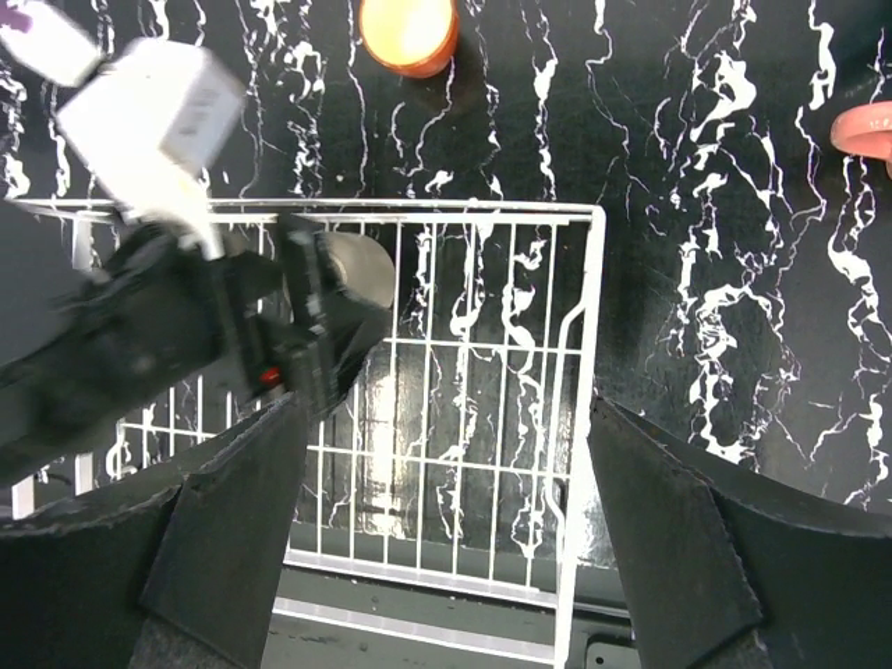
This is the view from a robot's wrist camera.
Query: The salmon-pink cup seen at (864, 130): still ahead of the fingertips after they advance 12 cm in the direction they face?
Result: Yep
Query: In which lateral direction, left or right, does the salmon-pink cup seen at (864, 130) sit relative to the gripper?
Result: right
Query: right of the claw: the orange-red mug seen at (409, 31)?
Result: Nope
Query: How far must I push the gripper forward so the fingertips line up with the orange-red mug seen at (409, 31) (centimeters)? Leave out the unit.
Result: 29.6
